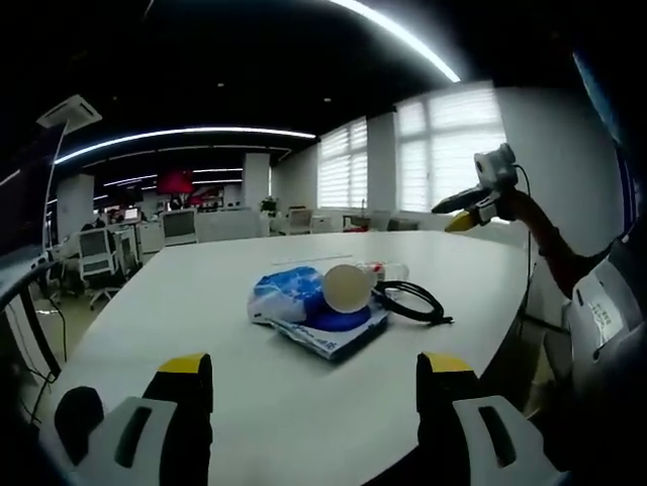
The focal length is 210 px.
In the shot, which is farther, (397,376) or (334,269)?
(334,269)

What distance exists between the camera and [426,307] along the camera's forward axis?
0.353 metres

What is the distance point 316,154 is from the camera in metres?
4.749

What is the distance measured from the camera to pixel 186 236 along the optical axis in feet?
6.688

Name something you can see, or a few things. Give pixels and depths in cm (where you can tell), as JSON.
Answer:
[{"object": "paper cup", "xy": [347, 287], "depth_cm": 30.7}, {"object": "clear plastic bottle", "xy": [384, 269]}, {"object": "blue plastic bag", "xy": [286, 294], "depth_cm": 28.1}, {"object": "coiled black cable", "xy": [412, 300]}, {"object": "white table", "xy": [202, 304], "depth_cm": 35.8}]

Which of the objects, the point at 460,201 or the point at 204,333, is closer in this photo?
the point at 204,333

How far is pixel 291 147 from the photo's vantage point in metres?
5.337

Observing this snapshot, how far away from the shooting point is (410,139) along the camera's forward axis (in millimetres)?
2492

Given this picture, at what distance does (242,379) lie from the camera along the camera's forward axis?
189mm

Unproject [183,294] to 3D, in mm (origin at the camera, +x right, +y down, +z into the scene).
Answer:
(-296, 80, 396)

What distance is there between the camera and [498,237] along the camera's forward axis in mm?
1661

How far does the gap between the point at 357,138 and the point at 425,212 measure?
2.031 m

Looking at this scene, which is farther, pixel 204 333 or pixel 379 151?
pixel 379 151

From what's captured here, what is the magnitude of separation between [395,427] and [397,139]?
3378 mm

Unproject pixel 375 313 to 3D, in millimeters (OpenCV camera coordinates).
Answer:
(85, 85, 311)

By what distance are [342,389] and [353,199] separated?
155.87 inches

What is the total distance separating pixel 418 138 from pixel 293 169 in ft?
12.919

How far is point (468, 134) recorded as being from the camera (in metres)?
1.731
